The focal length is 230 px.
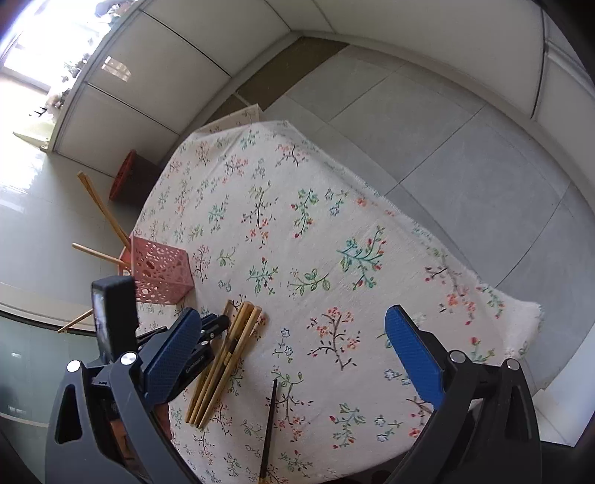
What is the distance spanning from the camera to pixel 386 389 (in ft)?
0.49

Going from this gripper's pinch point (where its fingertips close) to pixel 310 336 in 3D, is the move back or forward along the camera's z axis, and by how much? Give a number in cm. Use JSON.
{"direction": "forward", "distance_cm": 7.0}

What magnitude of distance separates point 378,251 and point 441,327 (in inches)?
3.28

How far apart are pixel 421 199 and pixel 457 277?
0.31 m

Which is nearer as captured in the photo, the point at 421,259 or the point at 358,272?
the point at 421,259

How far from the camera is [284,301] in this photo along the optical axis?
22.3cm

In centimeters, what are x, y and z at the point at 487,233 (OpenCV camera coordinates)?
(37.0, -2.3, 32.1)

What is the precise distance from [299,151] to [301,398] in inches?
10.82

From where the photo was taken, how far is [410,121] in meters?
0.45

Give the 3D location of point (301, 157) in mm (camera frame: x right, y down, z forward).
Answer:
(9, -106, 259)

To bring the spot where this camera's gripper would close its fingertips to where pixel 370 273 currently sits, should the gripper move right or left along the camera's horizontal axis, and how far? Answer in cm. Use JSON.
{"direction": "right", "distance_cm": 6.3}

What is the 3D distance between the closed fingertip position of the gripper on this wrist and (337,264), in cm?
8.5

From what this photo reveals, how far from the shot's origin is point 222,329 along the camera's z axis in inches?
9.69

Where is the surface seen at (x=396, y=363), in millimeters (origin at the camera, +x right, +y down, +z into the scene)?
(82, 93, 152)

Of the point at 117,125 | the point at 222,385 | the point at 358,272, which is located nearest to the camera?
the point at 358,272

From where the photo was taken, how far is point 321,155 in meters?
0.27

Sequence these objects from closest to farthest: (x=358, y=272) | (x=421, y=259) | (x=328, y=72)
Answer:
1. (x=421, y=259)
2. (x=358, y=272)
3. (x=328, y=72)

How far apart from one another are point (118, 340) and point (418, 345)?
0.611 ft

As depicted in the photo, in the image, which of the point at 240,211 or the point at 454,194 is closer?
the point at 240,211

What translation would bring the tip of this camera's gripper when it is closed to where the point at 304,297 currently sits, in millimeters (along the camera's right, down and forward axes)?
(9, 11, 83)

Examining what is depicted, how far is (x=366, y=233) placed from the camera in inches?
7.63

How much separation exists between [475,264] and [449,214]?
111 millimetres

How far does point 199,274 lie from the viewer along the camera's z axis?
31.0 centimetres

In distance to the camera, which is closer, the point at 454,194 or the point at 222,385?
the point at 222,385

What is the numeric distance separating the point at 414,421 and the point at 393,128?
1.894 feet

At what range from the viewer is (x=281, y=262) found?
9.30 inches

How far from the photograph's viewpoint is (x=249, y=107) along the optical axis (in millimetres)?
471
